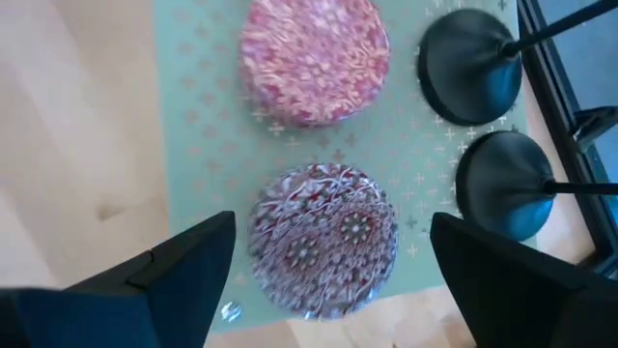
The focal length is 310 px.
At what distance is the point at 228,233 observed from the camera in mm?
100

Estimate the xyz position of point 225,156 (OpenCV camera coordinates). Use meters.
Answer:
(-0.037, -0.007, 0.143)

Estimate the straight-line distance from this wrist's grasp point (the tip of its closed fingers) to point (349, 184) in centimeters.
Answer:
2.1

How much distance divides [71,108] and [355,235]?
250mm

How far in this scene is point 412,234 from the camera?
0.553 ft

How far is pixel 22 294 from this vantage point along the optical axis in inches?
1.42

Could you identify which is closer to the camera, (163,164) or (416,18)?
(416,18)

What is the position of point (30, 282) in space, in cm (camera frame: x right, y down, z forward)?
(-20.9, 8.4, 23.5)

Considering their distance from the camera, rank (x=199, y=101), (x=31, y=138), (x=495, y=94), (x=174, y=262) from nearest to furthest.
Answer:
(x=174, y=262) → (x=199, y=101) → (x=495, y=94) → (x=31, y=138)

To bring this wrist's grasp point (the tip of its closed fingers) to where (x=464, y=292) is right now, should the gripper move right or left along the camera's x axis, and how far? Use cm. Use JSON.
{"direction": "right", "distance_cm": 3.4}

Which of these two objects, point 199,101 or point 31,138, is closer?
point 199,101

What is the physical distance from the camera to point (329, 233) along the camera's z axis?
0.393ft

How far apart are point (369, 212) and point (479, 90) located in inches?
3.85

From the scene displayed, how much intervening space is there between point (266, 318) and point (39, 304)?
12.3 centimetres

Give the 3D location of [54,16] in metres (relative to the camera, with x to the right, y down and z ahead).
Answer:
(-0.198, -0.121, 0.243)

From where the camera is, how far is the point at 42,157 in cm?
23.9

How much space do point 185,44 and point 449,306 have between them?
35.0 centimetres

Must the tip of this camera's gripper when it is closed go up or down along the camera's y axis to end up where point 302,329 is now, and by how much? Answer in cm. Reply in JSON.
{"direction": "down", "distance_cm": 12.8}

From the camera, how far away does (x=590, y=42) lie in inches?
16.79

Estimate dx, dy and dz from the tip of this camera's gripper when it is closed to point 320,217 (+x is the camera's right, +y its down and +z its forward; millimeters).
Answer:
(-6, -1, 10)

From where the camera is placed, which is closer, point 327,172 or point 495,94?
point 327,172

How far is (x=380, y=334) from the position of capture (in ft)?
1.028

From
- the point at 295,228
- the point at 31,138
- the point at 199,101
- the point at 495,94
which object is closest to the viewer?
the point at 295,228

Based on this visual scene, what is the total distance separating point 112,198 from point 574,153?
49.4 centimetres

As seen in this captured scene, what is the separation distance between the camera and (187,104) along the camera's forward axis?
140 millimetres

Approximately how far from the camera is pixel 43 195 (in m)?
0.239

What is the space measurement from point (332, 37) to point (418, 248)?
11.7 cm
